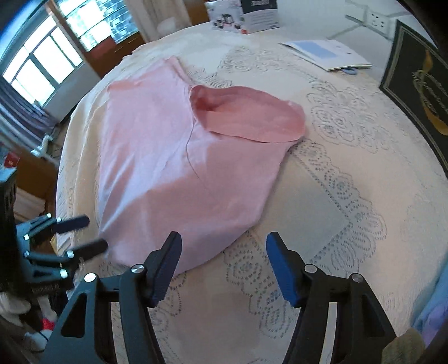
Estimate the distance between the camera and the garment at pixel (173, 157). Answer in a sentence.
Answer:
That's 20.5 centimetres.
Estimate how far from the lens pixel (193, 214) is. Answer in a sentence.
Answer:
It's roughly 17.2 centimetres from the lens.
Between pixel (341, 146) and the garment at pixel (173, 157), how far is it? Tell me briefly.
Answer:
Estimated: 22.7 centimetres.
